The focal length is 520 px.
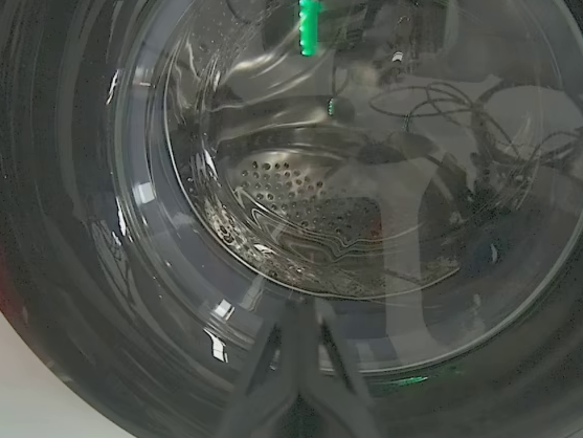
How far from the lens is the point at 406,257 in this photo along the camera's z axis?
34.6 centimetres

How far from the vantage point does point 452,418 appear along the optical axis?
336mm

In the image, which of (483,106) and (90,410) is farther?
(90,410)

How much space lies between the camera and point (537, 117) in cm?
28.5

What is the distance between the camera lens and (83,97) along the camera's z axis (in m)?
0.280

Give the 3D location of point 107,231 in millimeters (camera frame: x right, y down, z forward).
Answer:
(-114, 8, 325)

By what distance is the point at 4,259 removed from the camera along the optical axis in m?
0.316

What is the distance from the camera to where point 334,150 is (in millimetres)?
328

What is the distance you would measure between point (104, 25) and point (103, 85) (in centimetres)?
3.5

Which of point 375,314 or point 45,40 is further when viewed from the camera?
point 375,314

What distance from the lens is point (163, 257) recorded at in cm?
35.1

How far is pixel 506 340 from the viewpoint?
0.320m

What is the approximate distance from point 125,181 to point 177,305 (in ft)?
0.294

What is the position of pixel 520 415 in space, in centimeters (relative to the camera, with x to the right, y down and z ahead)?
(14.7, 12.7, 32.1)

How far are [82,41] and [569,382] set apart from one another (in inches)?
13.30

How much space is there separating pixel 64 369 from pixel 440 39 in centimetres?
31.0
